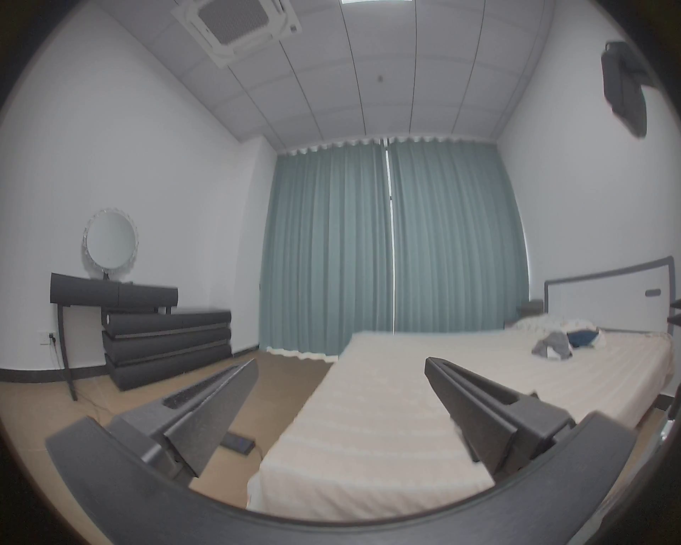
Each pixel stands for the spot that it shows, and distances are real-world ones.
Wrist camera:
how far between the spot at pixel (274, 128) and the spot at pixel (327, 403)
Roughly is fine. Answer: 2.9 meters
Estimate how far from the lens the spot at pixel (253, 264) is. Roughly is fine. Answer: 2.1 meters
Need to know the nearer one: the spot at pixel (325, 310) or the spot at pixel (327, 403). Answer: the spot at pixel (327, 403)
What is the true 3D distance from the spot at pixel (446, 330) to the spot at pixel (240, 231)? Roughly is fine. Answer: 2.5 meters
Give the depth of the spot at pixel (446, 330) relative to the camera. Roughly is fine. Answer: 1.7 meters
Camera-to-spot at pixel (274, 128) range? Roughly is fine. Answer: 2.0 meters
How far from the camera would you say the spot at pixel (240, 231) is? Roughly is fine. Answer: 1.9 meters
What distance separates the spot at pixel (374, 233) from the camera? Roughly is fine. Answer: 2.0 meters
